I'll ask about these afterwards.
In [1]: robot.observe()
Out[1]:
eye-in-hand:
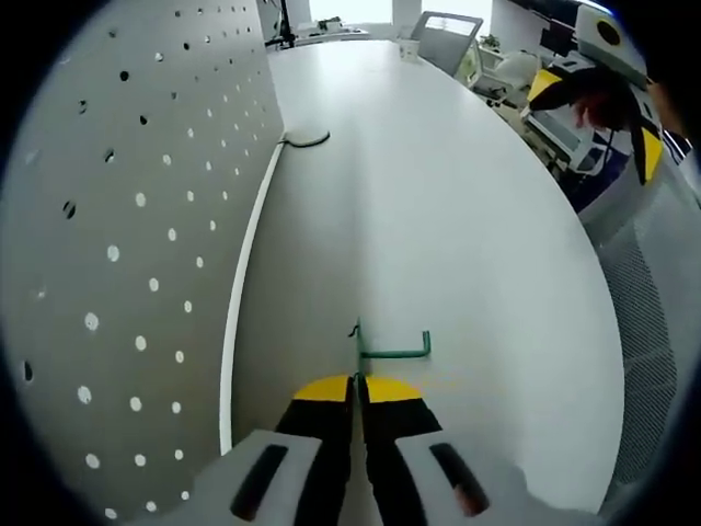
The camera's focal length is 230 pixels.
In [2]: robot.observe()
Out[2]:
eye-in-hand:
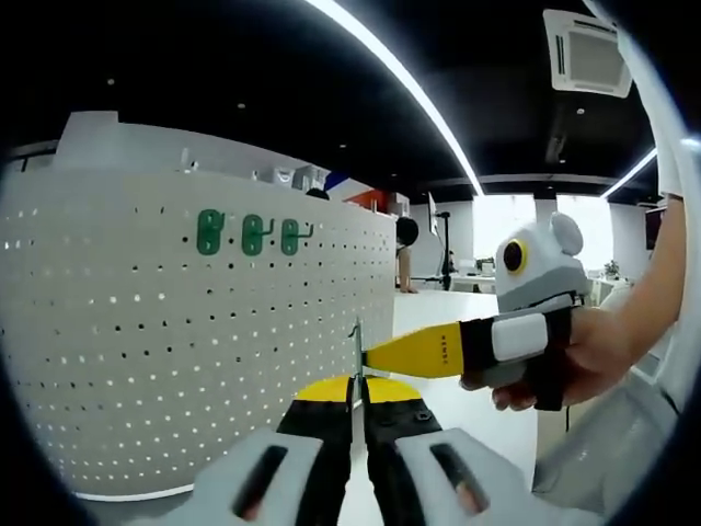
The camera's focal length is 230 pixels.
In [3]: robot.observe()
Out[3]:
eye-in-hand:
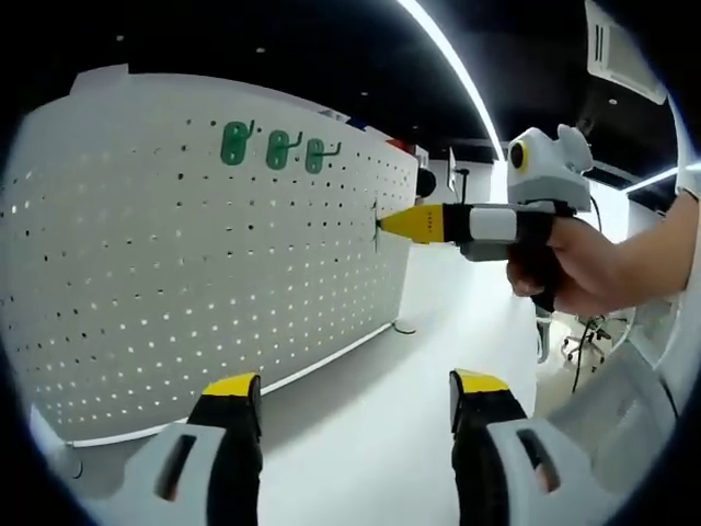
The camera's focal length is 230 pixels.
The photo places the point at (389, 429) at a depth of 245 millimeters.
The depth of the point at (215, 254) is 197 millimeters.
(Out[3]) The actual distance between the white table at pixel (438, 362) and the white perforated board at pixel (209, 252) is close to 405 millimeters.
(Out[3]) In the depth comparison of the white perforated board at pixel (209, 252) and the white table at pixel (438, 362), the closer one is the white perforated board.
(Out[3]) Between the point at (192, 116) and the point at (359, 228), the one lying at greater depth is the point at (359, 228).
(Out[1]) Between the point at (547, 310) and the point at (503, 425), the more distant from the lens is the point at (547, 310).
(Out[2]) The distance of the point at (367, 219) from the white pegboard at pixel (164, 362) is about 367 millimeters.
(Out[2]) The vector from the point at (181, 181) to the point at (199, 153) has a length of 2703 millimeters.
